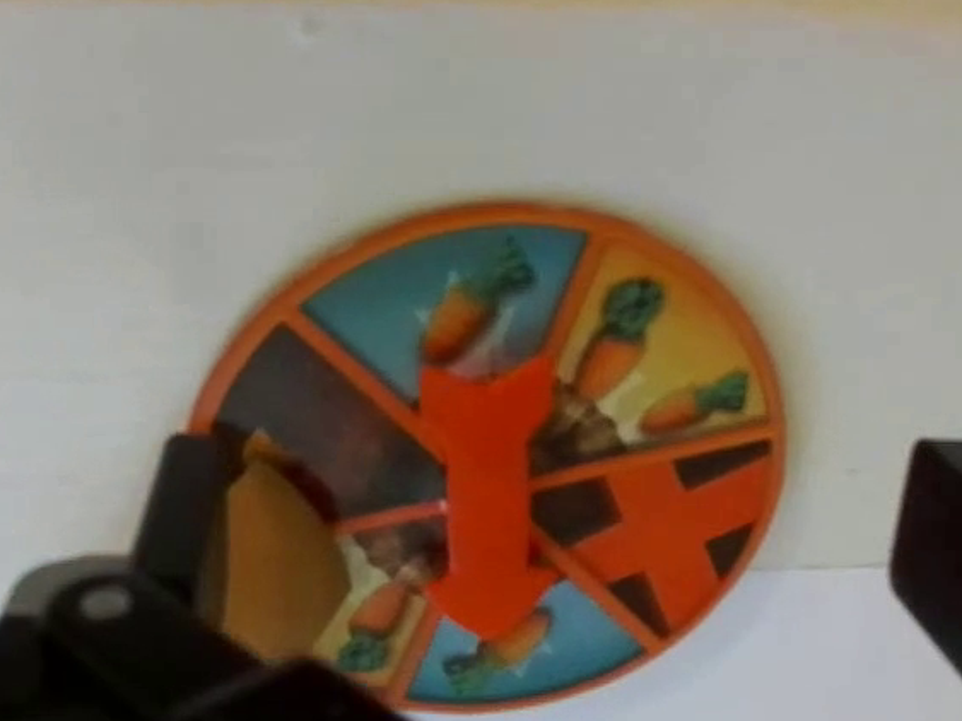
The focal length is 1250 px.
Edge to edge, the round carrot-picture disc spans 2.9 inches.
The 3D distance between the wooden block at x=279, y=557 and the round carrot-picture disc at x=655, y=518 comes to 2.5 inches.
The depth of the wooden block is 7.5 inches.
